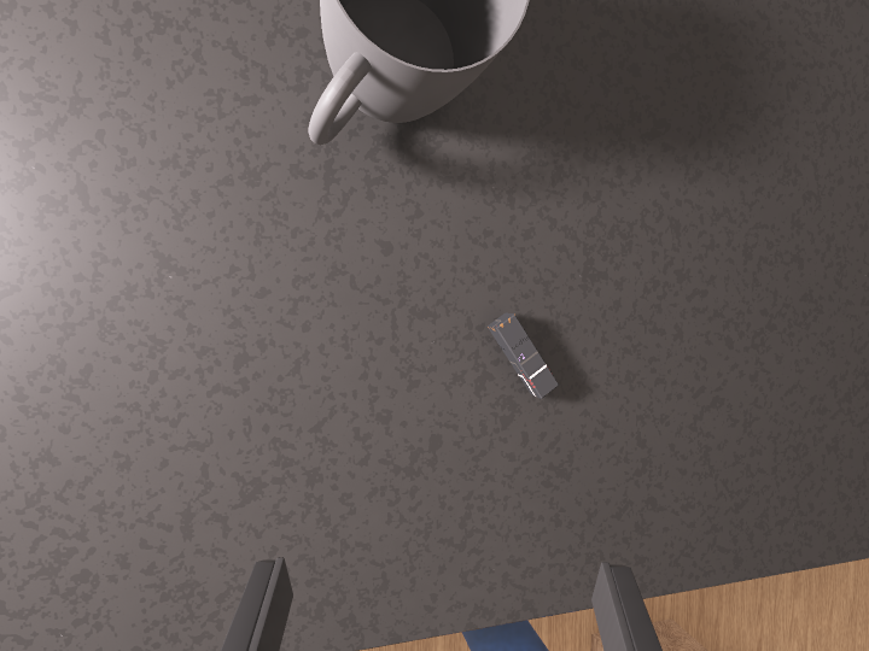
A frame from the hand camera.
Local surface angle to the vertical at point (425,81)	1 degree
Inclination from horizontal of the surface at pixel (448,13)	80 degrees
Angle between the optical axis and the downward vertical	15 degrees
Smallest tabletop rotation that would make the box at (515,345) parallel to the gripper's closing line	56 degrees
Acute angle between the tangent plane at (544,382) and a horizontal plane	0 degrees
